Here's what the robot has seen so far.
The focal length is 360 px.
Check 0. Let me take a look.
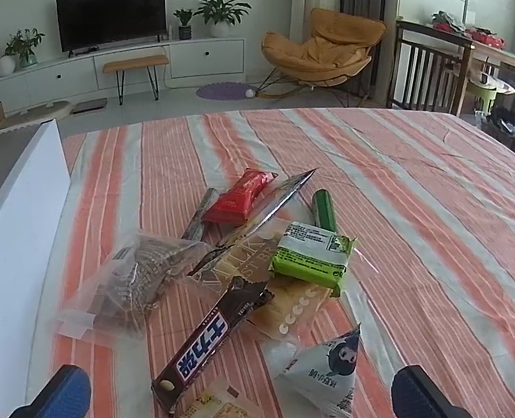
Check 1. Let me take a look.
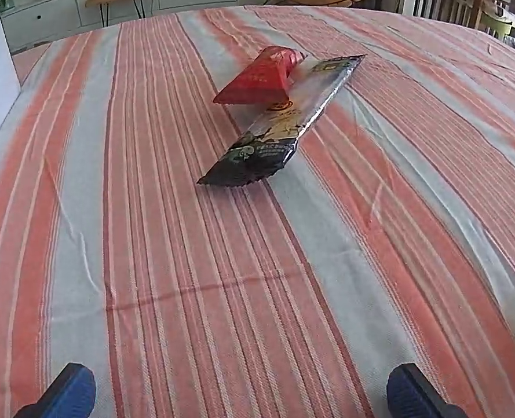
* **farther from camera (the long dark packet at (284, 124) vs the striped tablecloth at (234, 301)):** the long dark packet
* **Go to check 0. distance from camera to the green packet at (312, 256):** 10 in
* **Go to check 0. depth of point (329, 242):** 10 in
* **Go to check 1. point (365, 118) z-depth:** 9 in
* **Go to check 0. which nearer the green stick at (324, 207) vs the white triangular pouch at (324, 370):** the white triangular pouch
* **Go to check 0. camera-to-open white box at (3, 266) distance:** 8 in
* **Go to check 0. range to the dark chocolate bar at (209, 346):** 8 in
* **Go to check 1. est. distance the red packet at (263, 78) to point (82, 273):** 6 in
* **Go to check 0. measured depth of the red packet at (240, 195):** 15 in
